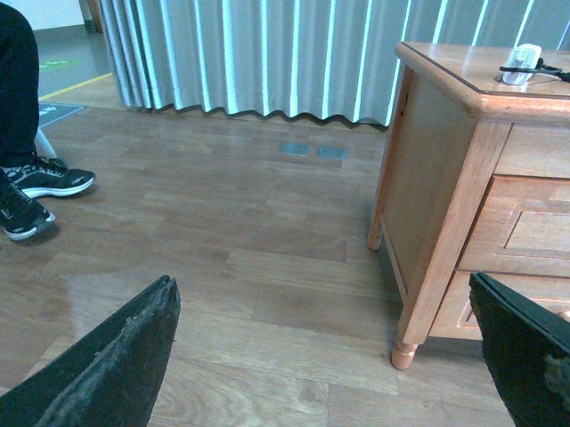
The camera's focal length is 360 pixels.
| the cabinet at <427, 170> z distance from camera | 572 mm |
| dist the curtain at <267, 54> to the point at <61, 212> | 1203 mm |
